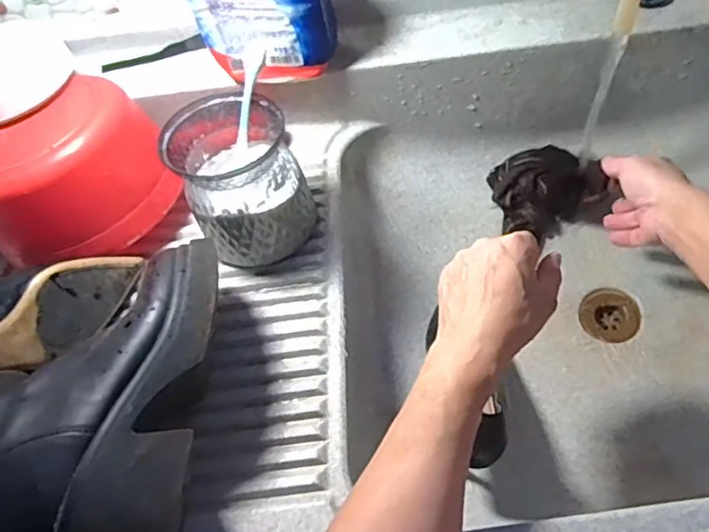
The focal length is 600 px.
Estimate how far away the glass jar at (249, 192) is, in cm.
53.1
